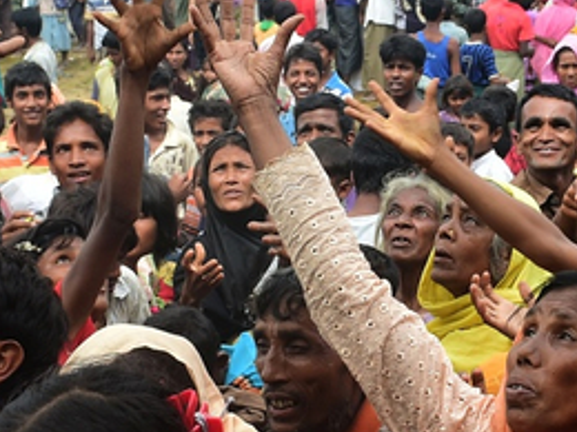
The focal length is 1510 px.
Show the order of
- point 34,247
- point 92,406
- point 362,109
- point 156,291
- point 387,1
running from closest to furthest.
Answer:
point 92,406
point 362,109
point 34,247
point 156,291
point 387,1

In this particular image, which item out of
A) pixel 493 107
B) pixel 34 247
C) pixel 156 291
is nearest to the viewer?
pixel 34 247

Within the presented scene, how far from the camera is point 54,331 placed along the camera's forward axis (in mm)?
2814

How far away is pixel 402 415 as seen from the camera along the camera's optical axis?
2607mm

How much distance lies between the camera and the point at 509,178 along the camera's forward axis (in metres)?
7.20

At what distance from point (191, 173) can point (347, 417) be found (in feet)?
14.5

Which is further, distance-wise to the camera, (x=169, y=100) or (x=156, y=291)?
(x=169, y=100)

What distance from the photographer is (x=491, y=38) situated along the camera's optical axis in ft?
41.9

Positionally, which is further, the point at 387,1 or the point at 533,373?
the point at 387,1

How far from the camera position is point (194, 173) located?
22.8 ft

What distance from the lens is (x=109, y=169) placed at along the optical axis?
11.2 feet

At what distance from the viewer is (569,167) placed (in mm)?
6361

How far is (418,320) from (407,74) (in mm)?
6426

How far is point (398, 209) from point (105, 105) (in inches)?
251

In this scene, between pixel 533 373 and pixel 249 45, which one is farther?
pixel 249 45

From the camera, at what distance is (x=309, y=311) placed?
112 inches

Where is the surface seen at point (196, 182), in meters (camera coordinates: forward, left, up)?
(6.42, 0.39, 0.14)

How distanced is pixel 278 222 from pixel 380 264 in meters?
1.18

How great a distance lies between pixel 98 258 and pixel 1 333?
2.74ft

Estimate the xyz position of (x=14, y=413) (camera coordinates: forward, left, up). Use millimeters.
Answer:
(2248, 412, -298)

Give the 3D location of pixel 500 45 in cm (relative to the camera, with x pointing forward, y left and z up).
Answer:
(1273, -172, 140)

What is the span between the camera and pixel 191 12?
312 cm

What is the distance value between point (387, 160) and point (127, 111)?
8.40ft
